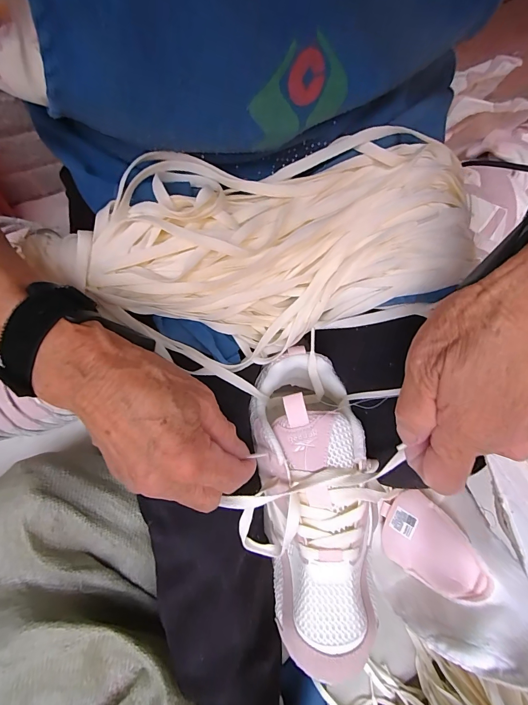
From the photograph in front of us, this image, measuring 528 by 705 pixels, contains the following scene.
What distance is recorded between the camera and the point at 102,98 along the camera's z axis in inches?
7.19

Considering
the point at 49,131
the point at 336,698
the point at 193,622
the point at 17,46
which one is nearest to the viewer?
the point at 17,46

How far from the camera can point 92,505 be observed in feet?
1.418

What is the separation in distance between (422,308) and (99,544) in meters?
0.447

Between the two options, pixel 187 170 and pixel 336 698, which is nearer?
pixel 187 170

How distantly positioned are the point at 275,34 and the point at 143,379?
0.185 metres

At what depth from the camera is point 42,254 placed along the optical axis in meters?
0.254

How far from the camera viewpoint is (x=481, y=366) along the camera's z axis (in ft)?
0.534

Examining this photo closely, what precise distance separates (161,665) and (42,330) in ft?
1.261

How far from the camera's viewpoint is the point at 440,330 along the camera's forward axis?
0.177 m

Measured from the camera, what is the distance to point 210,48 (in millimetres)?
169

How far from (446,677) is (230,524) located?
393 mm

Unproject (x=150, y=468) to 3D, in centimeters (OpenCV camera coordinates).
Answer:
(-6.1, 6.2, 18.7)

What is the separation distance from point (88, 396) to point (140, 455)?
42mm

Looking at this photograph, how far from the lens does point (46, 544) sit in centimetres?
40.6

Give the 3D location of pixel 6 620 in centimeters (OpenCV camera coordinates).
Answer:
(-27.9, 29.0, 37.6)

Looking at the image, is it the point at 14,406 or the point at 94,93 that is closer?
the point at 94,93

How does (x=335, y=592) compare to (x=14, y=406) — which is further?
(x=14, y=406)

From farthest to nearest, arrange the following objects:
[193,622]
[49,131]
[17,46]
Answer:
1. [193,622]
2. [49,131]
3. [17,46]

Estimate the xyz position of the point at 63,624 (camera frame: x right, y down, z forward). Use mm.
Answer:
(-212, 287, 368)

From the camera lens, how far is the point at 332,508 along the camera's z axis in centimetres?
24.3

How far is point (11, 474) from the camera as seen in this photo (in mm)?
425

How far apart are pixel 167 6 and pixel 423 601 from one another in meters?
0.496
